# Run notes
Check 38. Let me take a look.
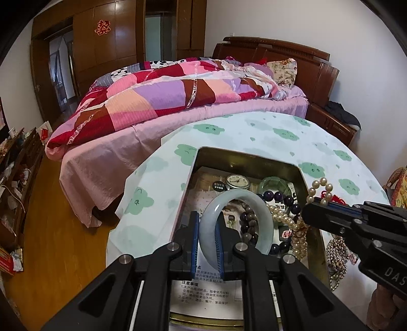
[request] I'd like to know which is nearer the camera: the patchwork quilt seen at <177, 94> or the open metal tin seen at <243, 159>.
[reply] the open metal tin
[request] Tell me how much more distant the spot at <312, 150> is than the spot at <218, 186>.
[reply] 3.4 inches
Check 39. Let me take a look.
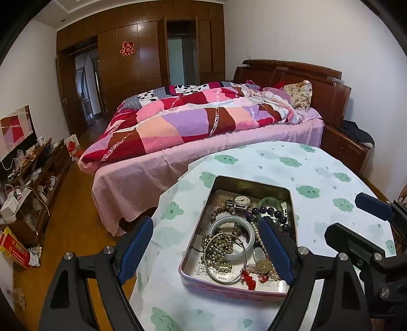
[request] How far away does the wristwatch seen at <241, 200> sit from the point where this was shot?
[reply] 11.2 inches
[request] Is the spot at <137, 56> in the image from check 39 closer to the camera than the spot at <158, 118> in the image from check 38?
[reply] no
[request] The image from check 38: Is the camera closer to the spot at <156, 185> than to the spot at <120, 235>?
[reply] no
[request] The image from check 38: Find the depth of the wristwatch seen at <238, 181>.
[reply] 8.1 inches
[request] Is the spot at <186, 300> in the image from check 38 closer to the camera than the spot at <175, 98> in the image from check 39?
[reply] yes
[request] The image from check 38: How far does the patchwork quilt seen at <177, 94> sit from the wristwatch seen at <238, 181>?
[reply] 26.2 inches
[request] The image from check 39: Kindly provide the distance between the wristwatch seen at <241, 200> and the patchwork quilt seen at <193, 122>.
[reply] 26.0 inches
